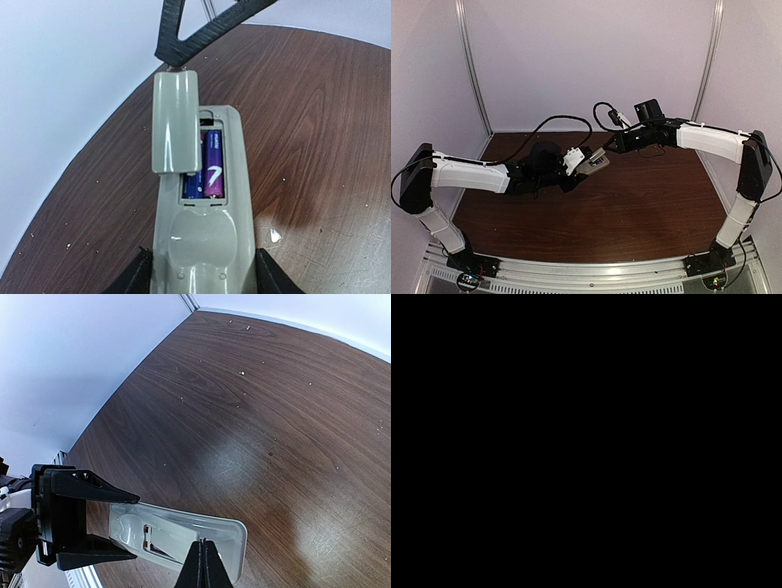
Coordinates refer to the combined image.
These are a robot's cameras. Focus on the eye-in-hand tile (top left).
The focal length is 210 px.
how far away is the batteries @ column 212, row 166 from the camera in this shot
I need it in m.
~0.106 m.
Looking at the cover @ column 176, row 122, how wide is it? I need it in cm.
~2.3 cm.
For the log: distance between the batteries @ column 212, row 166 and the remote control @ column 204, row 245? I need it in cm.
~4.0 cm.
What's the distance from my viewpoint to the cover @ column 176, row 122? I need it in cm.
~9.7 cm.
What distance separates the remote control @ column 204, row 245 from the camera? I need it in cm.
~8.2 cm.
